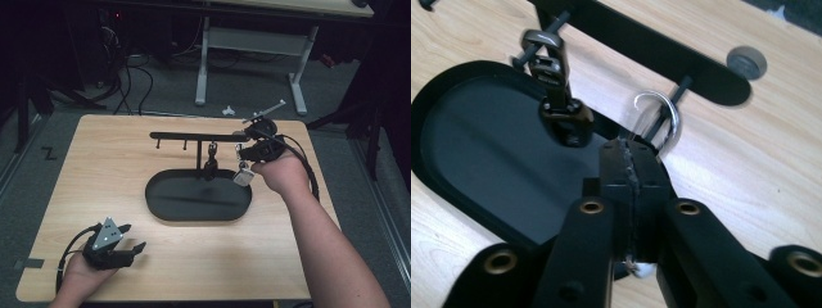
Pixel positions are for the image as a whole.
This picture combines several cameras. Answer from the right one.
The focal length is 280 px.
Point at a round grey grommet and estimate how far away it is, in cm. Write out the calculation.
Pixel: (746, 62)
Opposite edges: (731, 51), (764, 73)
Size in the image = sqrt((764 - 731)**2 + (73 - 51)**2) = 40 px
True size ~ 4.7 cm
Distance = focal length * true size / size in the image = 280 * 4.7 / 40 = 32.9 cm
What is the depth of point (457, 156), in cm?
31.0
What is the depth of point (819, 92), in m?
0.325
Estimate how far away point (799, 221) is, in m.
0.286
